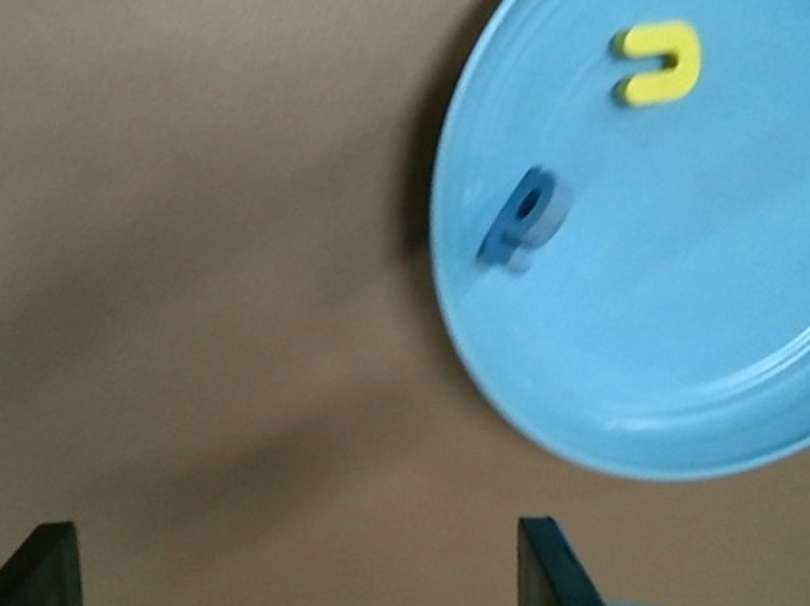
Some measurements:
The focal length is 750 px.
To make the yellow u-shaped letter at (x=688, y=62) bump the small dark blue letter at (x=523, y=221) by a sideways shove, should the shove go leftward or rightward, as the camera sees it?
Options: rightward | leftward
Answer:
leftward
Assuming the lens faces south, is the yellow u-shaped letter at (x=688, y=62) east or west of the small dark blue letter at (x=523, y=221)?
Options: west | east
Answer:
west
